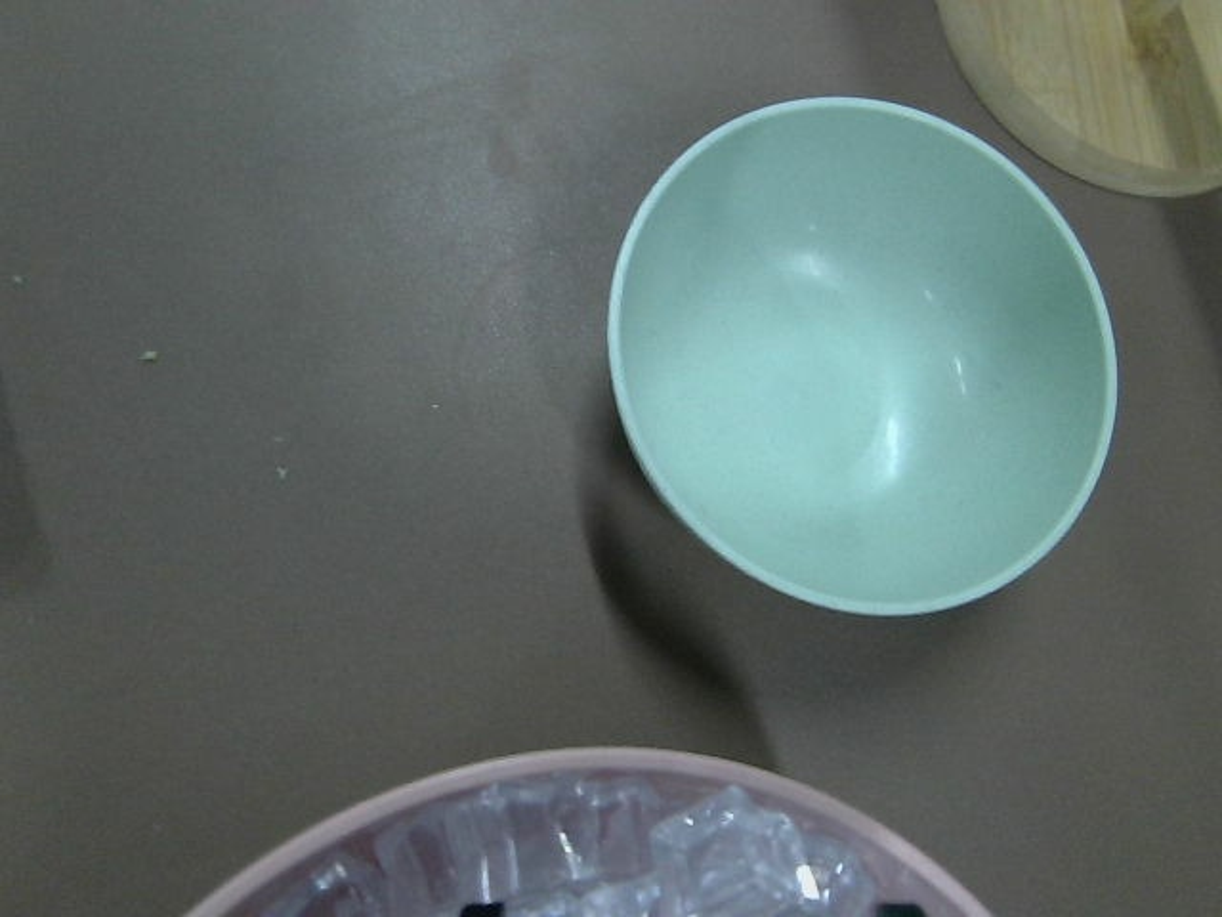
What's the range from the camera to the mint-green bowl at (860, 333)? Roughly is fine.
About 11 in

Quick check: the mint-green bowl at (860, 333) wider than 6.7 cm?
Yes

